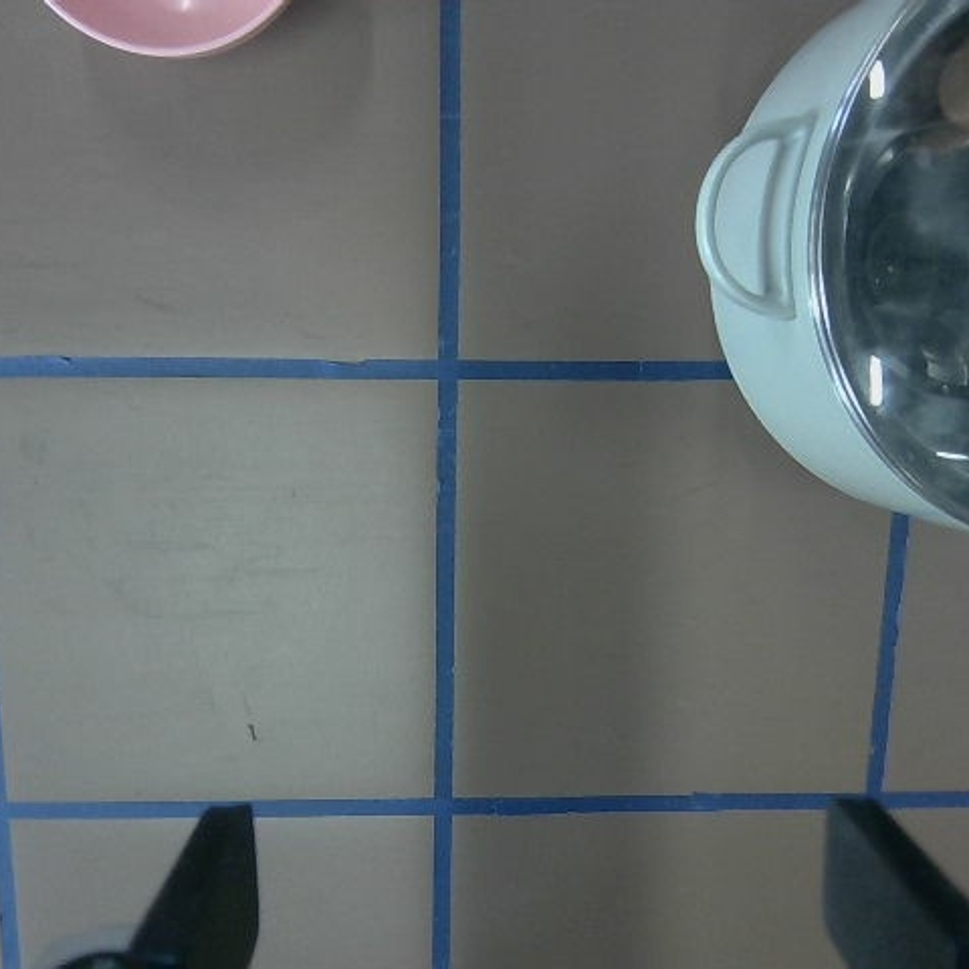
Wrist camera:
How much up-down offset separates the pink bowl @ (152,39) from the TCP's approach line in the tool frame (centimetres)? No need to be exact. Answer in a sentence. Nudge it 22 centimeters up.
Align with the pink bowl: left or right? Tell me briefly. Left, as far as I can tell.
Question for the scene: gripper goes 60 centimeters ahead in its facing direction — is the pink bowl still beyond it? Nope
